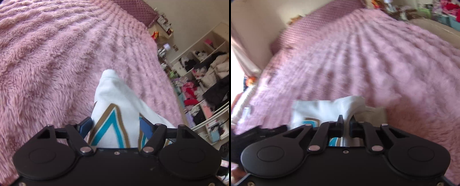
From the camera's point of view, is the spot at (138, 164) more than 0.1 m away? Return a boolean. False
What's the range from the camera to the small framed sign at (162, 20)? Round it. Around 1.4 m.
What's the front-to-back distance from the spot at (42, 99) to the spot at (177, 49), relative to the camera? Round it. Around 1.8 m.
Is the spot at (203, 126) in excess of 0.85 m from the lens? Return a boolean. True
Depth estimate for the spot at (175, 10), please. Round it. Around 1.3 m.
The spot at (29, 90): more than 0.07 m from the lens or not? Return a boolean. True
